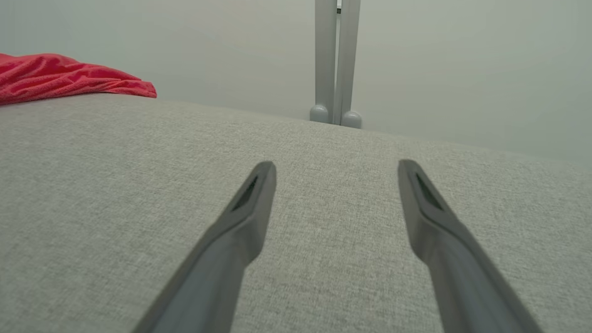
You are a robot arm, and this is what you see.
Which one's further back, the point at <515, 329> or the point at <48, 77>? the point at <48, 77>
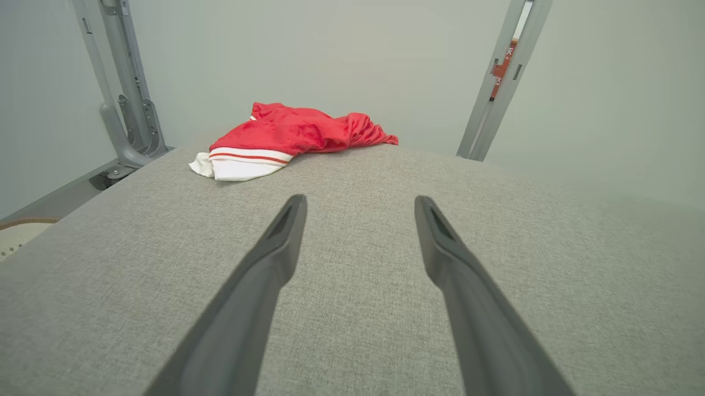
Which one's further back, the point at <382, 78> or the point at <223, 187>? the point at <382, 78>
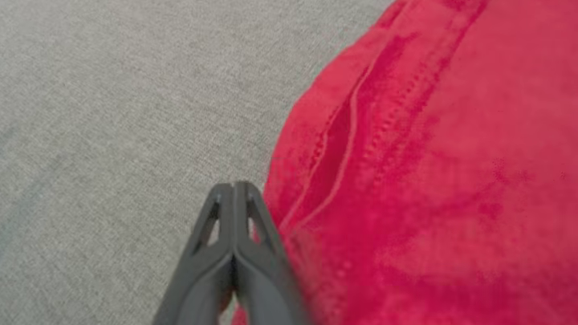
Which one's further back, the point at <168, 17> or the point at <284, 299>? the point at <168, 17>
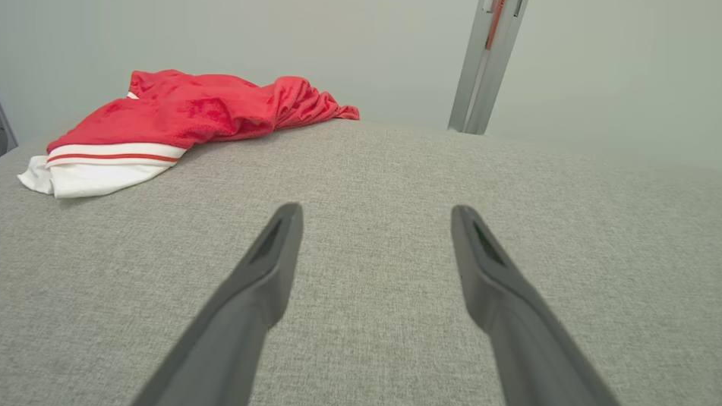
Which one's further back, the point at <654, 234> or the point at <565, 309>? the point at <654, 234>
